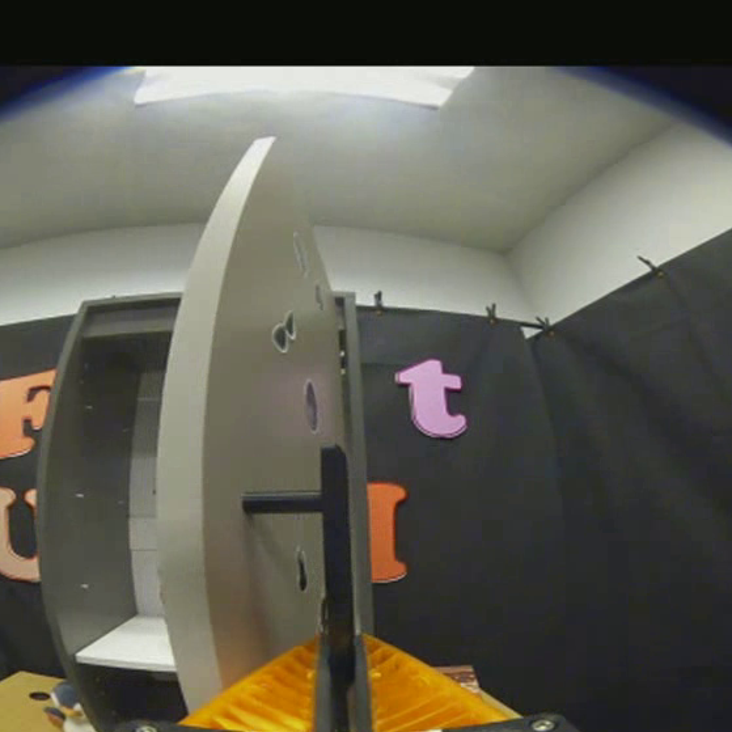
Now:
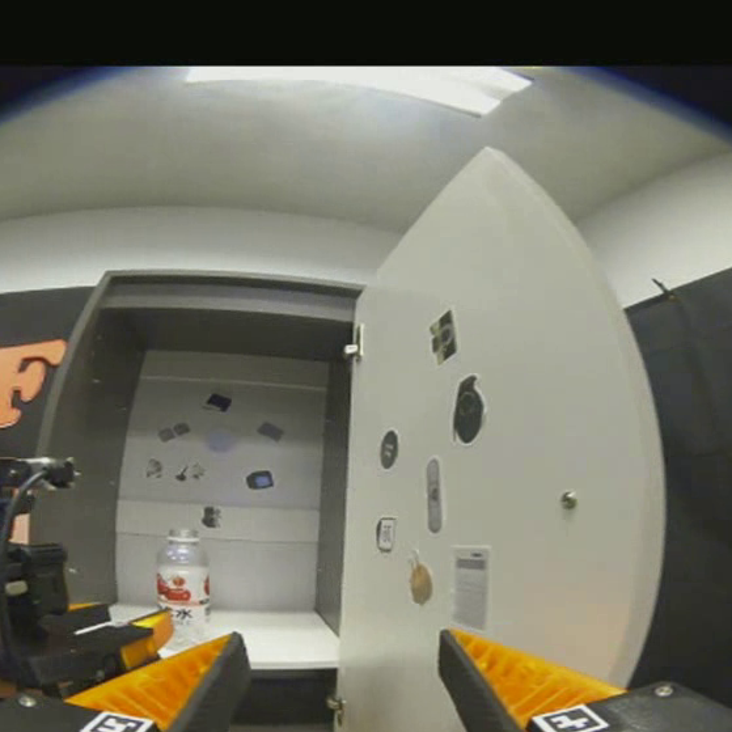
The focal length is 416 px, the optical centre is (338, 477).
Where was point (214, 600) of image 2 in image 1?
hidden
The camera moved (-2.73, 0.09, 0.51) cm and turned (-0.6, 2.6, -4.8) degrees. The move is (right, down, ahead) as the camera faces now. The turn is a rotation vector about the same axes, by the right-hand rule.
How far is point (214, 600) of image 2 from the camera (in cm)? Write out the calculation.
In image 1: hidden, so can't triangulate
Estimated depth ≈ 69.2 cm
